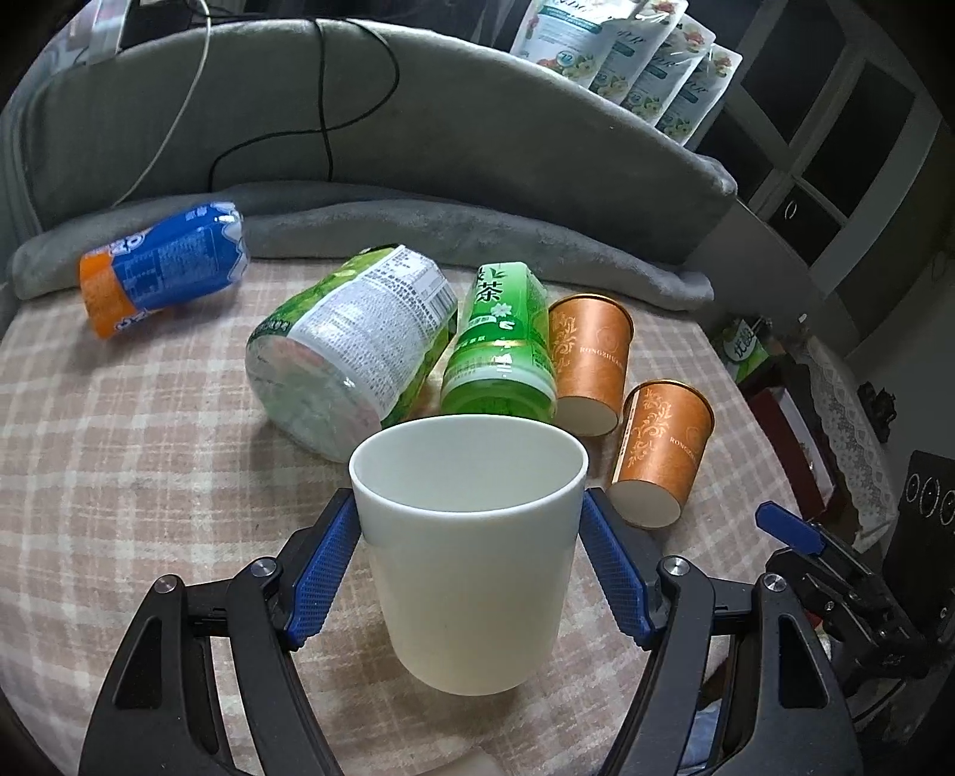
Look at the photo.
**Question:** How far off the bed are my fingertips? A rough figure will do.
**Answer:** 68 mm.

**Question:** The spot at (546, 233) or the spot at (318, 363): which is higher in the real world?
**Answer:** The spot at (318, 363).

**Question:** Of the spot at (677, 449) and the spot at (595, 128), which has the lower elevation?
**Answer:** The spot at (677, 449).

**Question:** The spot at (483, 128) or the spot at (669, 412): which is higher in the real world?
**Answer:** The spot at (483, 128).

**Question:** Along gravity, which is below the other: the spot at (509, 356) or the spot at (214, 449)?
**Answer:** The spot at (214, 449).

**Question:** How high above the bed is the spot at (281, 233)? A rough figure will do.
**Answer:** 28 mm.

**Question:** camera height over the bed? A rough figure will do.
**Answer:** 187 mm.

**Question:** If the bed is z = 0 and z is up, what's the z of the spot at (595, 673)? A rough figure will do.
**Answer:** 0 mm.

